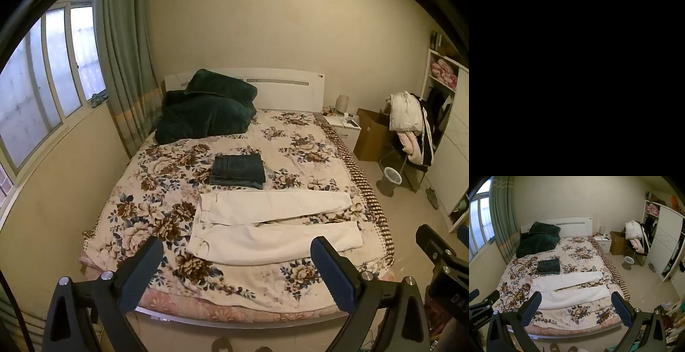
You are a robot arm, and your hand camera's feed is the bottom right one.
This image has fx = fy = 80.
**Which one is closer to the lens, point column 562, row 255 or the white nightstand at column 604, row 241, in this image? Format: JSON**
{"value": "point column 562, row 255"}

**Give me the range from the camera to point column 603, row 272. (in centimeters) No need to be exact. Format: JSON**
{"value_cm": 98}

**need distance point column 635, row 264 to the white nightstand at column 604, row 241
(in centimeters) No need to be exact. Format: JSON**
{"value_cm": 108}

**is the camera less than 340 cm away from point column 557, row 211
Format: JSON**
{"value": true}

